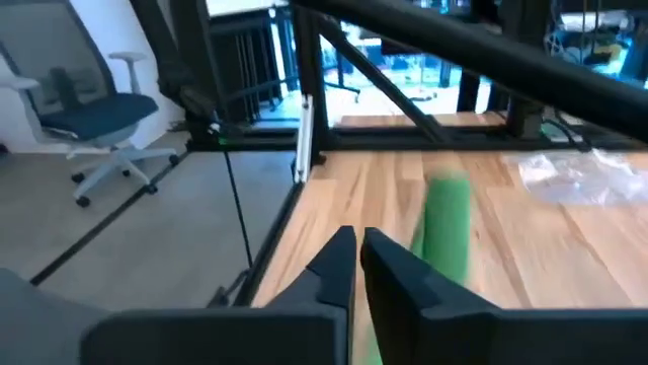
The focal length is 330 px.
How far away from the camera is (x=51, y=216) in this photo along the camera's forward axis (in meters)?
1.850

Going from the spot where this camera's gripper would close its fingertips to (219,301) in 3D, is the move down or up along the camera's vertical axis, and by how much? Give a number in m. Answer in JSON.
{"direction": "down", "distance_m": 0.089}

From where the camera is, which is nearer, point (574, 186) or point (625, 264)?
point (625, 264)

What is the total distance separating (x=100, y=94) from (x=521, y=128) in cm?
240.3

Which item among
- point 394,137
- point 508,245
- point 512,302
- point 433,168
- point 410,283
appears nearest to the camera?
point 410,283

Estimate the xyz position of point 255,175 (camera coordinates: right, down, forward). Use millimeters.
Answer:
(-142, -13, 625)

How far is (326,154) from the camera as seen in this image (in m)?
0.609

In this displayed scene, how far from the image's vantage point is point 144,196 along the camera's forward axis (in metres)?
1.973

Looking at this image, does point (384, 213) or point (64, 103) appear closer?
point (384, 213)

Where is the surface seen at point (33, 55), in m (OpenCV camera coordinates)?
(-1.630, -0.700, 1.781)

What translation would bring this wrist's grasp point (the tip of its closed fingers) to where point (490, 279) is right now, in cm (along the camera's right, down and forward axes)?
(15.5, 8.1, 22.6)

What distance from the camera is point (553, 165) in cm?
49.7

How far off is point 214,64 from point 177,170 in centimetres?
84.3

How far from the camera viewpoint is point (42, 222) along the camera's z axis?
180.9 centimetres

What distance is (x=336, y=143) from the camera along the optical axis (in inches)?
24.08

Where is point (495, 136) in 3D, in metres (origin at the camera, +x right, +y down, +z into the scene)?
(0.290, -0.081, 0.572)

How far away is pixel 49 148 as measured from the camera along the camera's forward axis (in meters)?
2.629

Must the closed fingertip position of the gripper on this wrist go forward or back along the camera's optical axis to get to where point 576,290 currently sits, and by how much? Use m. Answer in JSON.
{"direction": "forward", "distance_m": 0.205}

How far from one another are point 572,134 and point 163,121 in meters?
2.917

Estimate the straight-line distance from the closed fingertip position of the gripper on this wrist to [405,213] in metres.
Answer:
0.344

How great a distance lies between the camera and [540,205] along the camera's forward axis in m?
0.428

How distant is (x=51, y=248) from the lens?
160.7 centimetres

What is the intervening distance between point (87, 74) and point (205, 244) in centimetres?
140.1

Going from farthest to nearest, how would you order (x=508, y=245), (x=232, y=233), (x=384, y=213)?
(x=232, y=233), (x=384, y=213), (x=508, y=245)

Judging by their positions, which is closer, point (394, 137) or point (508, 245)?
point (508, 245)

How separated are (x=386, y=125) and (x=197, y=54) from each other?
2.248 meters

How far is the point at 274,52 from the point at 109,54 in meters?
1.316
